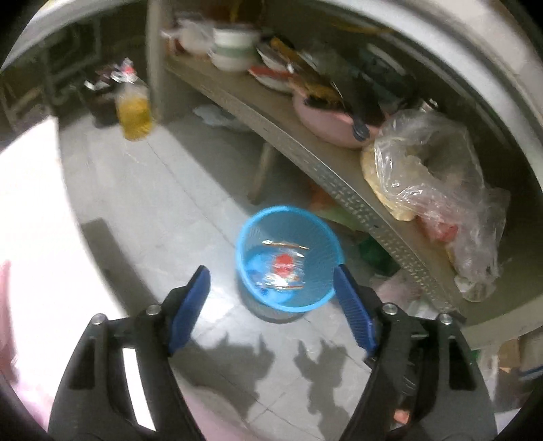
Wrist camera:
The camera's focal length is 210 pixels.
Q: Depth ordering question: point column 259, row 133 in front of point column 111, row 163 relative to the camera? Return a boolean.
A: True
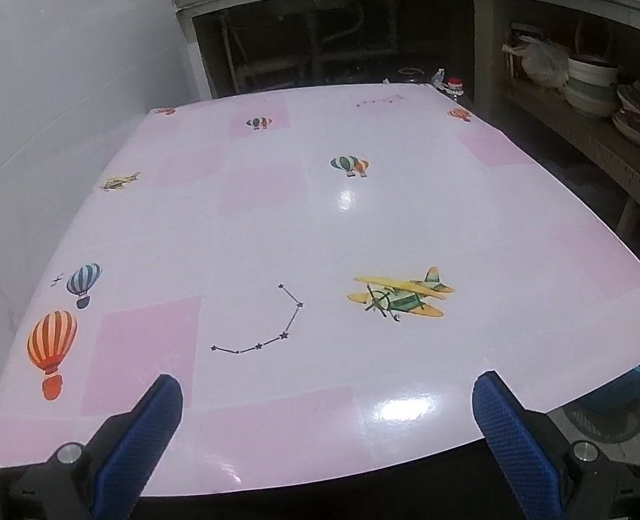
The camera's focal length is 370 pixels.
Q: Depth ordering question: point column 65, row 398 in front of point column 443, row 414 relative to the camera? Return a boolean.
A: False
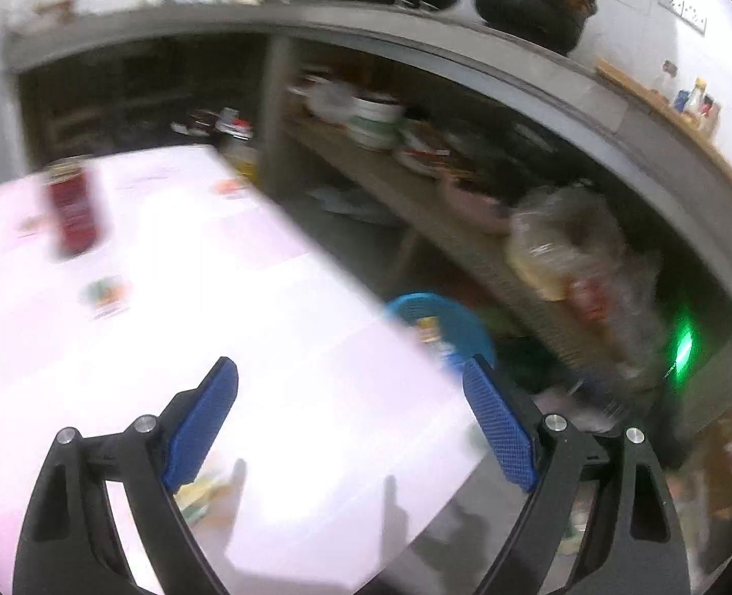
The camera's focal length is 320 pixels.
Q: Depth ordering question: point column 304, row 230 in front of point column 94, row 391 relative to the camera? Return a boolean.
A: False
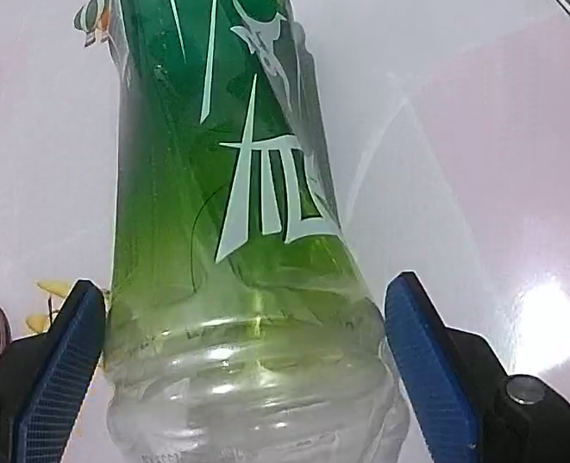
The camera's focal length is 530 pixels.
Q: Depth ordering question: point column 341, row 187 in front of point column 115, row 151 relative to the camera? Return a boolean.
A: True
